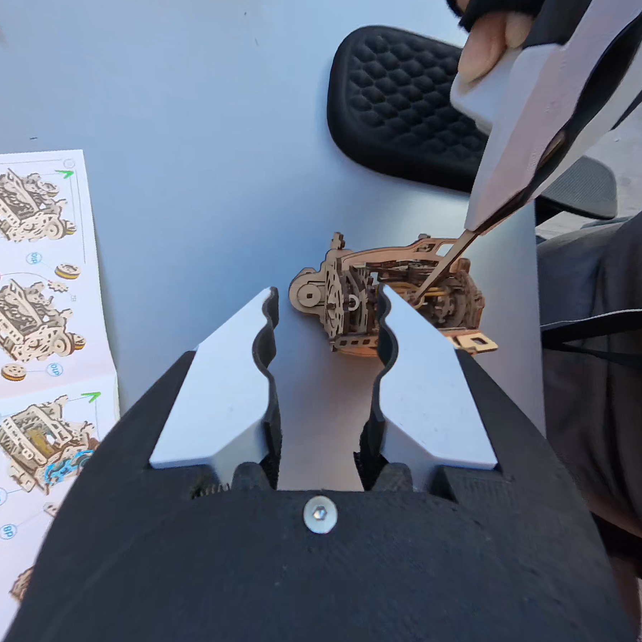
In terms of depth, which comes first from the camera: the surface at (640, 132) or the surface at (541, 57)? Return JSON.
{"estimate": "surface at (541, 57)"}

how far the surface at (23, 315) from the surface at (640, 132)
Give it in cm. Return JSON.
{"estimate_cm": 222.9}

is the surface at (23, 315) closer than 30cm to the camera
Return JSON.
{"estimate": true}

